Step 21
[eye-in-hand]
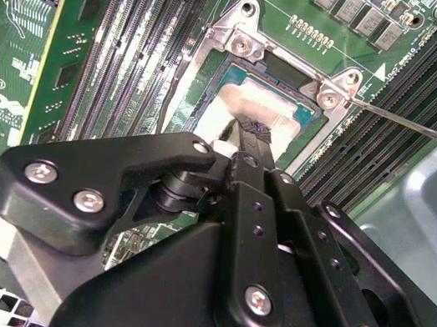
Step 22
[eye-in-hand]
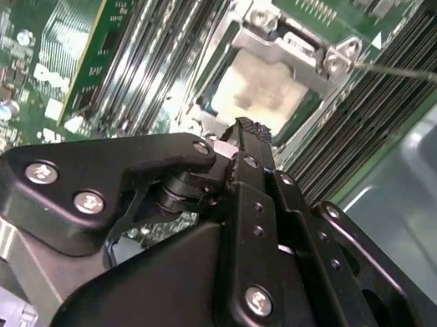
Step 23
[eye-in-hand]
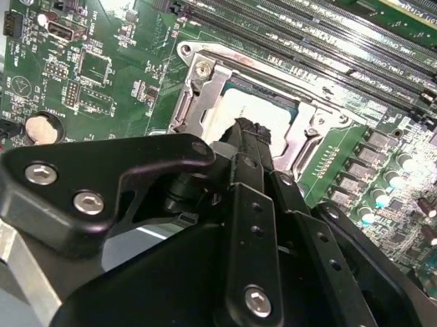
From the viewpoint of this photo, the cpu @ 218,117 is 183 mm away.
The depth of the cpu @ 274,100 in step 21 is 148 mm.
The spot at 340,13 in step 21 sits 127 mm from the camera.
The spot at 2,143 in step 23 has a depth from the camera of 215 mm.
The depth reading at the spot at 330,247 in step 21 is 90 mm.
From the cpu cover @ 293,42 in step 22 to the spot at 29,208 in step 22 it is 138 mm.
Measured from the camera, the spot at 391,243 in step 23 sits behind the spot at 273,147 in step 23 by 30 mm.
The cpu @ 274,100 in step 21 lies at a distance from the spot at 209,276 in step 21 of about 97 mm.
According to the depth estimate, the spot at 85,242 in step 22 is 67 mm from the camera.
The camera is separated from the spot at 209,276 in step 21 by 71 mm.
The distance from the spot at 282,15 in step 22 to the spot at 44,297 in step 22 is 151 mm.
